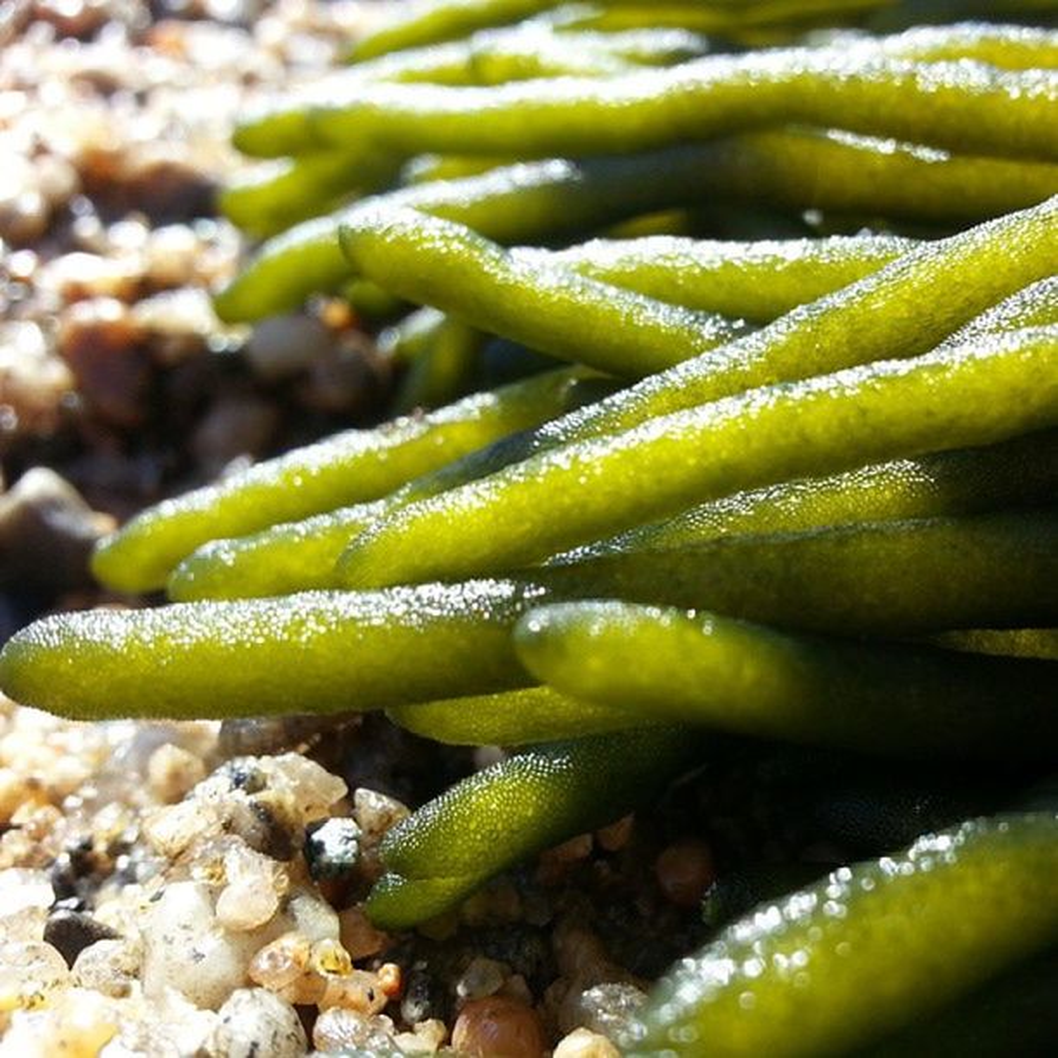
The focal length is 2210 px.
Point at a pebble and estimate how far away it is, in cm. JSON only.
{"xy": [196, 946], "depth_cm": 9.0}
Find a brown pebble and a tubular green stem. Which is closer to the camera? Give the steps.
Brown pebble: pixel (108, 360), depth ≈ 13.4 cm
Tubular green stem: pixel (711, 108), depth ≈ 11.2 cm
Depths: 11.2 < 13.4
Answer: tubular green stem
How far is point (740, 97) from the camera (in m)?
0.111
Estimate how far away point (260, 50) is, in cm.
17.1
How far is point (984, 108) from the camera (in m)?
0.106
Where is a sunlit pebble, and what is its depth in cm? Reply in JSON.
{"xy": [353, 1032], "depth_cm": 8.7}
